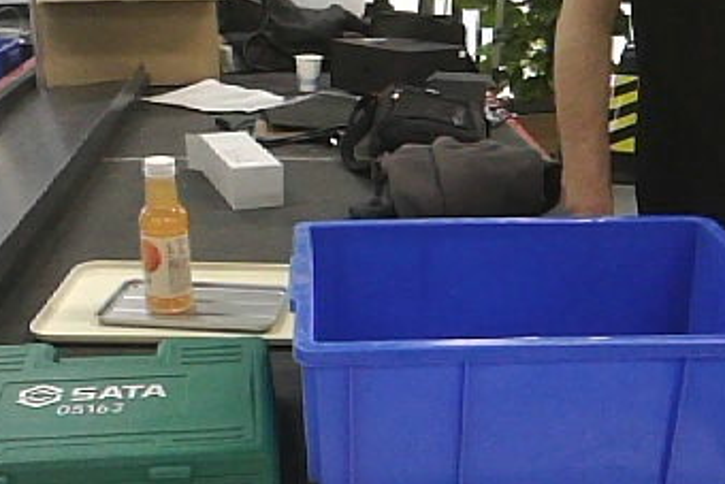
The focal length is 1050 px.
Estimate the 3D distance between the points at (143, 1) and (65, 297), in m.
1.574
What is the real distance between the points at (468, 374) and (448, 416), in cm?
4.6
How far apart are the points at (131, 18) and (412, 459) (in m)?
2.137
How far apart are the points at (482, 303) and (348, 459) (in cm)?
36.8
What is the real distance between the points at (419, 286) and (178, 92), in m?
1.761
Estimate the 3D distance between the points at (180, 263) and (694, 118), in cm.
69.1
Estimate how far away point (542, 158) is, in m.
1.647
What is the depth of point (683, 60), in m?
1.357
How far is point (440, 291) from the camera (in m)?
1.219
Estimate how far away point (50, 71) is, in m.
2.699
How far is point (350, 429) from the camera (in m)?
0.930
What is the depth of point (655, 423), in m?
0.939
